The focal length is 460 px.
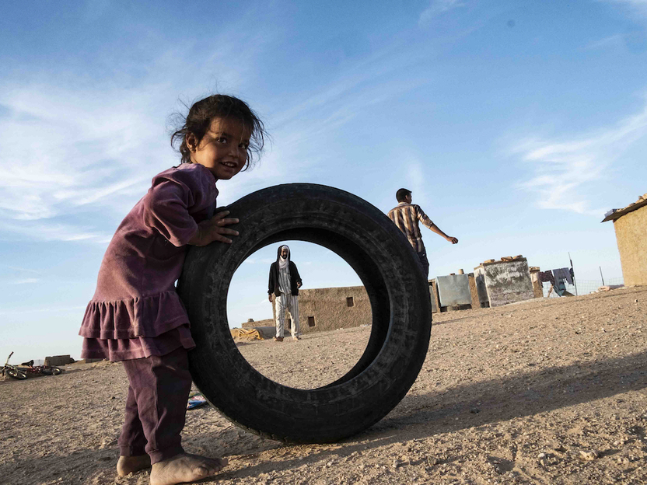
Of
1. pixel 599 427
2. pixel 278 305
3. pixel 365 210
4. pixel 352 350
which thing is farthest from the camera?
pixel 278 305

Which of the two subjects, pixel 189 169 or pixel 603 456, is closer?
pixel 603 456

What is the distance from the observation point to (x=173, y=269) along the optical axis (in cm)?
203

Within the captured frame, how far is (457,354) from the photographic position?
179 inches

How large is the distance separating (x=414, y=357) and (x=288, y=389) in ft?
2.06

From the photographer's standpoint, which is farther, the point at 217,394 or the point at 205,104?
the point at 205,104

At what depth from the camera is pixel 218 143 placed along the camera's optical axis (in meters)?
2.28

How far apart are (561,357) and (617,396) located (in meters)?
1.29

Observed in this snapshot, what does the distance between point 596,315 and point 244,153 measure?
17.2 feet

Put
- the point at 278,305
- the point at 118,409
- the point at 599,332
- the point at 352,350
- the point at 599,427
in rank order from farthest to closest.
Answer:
the point at 278,305 > the point at 352,350 > the point at 599,332 > the point at 118,409 > the point at 599,427

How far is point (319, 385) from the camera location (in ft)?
13.0

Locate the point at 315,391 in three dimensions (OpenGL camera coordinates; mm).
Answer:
(-37, -654, -2041)

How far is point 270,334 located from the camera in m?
16.8

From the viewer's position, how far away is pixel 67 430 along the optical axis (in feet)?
10.3

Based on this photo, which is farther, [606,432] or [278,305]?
[278,305]

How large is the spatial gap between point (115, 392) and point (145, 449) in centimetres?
332

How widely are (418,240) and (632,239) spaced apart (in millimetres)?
10996

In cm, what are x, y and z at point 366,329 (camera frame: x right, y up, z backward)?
(104, -211, -1135)

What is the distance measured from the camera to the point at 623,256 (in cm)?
1487

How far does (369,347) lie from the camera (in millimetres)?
2622

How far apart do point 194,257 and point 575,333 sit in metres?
4.13

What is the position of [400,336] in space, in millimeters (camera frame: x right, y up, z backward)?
(363, -446, -2222)

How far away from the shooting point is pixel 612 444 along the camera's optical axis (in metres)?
1.65
